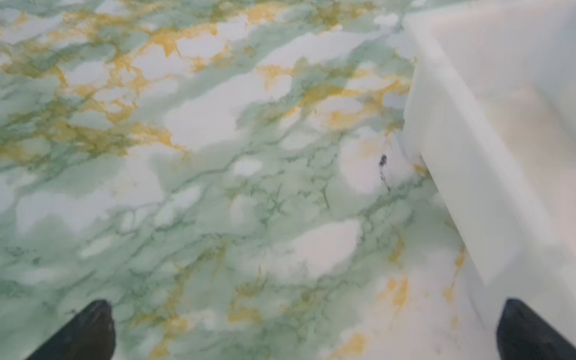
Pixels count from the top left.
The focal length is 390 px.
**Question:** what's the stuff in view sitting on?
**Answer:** Marble-patterned surface

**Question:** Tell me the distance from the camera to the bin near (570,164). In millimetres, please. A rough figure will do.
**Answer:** roughly 241 millimetres

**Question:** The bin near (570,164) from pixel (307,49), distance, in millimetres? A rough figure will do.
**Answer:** roughly 189 millimetres

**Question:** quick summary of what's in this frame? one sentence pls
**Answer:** A white open container sits at the right on a green, white and gold marble-patterned surface, with dark gripper tips at the bottom corners.

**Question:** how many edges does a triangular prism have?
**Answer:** 9 edges

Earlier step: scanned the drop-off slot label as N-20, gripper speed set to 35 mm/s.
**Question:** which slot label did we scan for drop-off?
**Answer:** N-20

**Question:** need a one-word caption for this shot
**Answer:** Container

